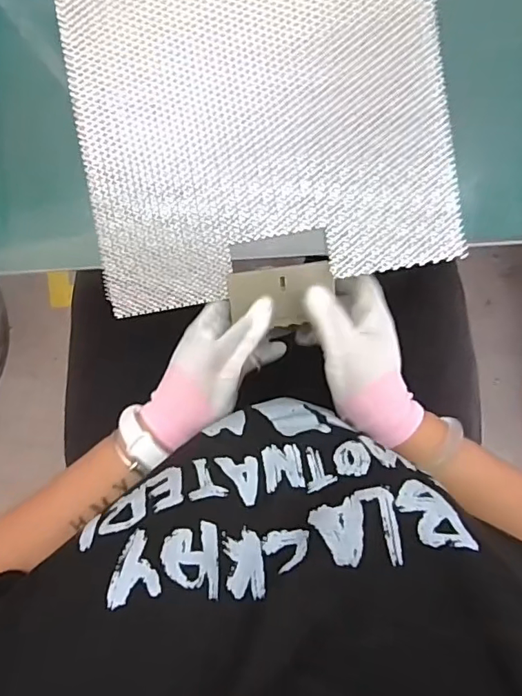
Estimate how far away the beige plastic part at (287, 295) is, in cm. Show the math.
Opposite edges: (227, 299), (334, 286)
Real span ≈ 8.5 cm
Span in the image = √((334 − 227)² + (299 − 286)²) = 108 px
Focal length ≈ 520 px
Distance from the camera = focal length × real span / span in the image = 520 × 8.5 / 108 = 40.9 cm
